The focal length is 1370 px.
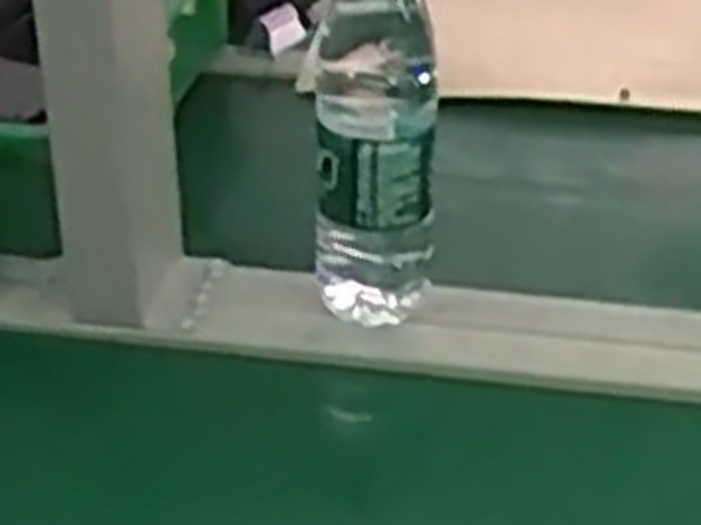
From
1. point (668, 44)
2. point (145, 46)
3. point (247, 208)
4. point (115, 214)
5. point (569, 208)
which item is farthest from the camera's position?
point (668, 44)

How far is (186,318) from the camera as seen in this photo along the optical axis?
78.2cm

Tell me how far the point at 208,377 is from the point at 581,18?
669 millimetres

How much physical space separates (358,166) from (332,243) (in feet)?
0.21

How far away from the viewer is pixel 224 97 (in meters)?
1.17

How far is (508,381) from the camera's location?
0.77m

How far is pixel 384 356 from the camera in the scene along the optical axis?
0.77 m

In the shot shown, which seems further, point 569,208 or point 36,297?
point 569,208

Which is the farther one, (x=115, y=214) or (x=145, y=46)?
(x=115, y=214)

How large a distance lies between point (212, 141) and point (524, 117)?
0.924 ft

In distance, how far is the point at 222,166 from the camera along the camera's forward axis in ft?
3.94

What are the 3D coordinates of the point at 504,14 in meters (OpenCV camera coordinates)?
(0.147, -0.236, 1.303)

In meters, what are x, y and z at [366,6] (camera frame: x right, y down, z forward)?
(0.008, -0.130, 0.704)

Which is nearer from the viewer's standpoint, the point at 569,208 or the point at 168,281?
the point at 168,281

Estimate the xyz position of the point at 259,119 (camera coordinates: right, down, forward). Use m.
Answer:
(-0.079, -0.125, 1.212)

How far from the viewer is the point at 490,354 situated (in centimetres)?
76.8

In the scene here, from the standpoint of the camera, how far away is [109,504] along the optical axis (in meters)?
0.94

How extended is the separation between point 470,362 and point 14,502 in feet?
1.15

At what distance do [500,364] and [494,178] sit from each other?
264 mm

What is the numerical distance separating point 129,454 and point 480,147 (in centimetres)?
34.2

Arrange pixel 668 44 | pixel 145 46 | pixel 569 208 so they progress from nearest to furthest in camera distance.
pixel 145 46 → pixel 569 208 → pixel 668 44

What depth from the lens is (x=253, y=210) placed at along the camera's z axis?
4.107 ft

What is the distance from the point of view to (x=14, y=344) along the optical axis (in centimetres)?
81.9
